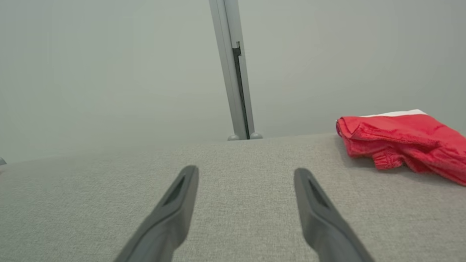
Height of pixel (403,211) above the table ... 0.0 centimetres.
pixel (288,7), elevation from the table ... 17.6 centimetres.
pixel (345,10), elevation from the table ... 15.6 centimetres.
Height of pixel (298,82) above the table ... 0.0 centimetres.
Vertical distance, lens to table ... 19.0 centimetres.
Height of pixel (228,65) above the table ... 6.5 centimetres.
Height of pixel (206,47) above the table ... 11.5 centimetres.
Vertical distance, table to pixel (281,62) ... 5.7 centimetres.
